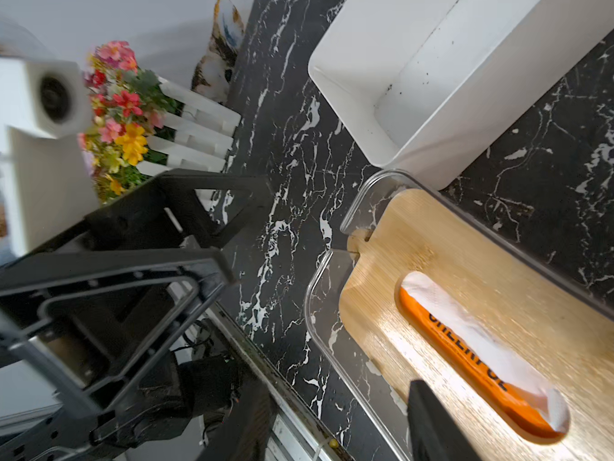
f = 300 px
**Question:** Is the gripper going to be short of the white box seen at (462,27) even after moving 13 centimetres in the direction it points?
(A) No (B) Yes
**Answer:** B

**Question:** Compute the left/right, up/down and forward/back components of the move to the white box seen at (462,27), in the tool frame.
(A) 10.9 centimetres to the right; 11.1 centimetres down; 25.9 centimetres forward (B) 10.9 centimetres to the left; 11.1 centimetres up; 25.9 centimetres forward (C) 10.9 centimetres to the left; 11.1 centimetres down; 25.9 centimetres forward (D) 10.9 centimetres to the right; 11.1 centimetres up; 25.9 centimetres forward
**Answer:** D

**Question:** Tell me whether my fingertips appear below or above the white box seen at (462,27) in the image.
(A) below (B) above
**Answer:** A

